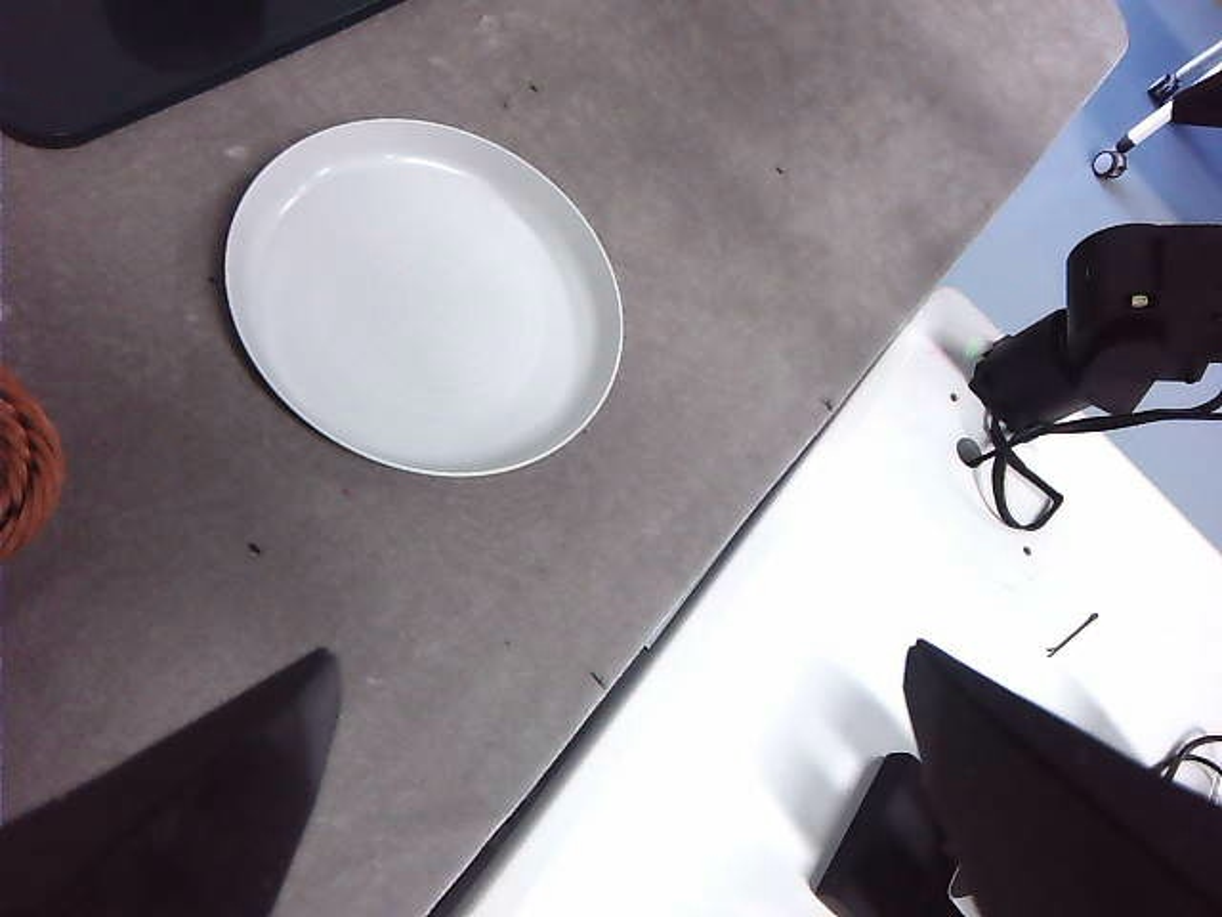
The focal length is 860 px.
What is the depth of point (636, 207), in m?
0.503
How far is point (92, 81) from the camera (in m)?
0.385
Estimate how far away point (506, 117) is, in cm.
48.3
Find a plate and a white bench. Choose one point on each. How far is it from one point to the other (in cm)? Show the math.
Plate: pixel (424, 295), depth: about 42.2 cm
White bench: pixel (860, 690), depth: about 45.7 cm
Gap across the image: about 29.9 cm
Depth gap = 45.7 - 42.2 = 3.5 cm
Distance = sqrt(gap across the image^2 + depth gap^2) = sqrt(29.9^2 + 3.5^2) = 30.1 cm
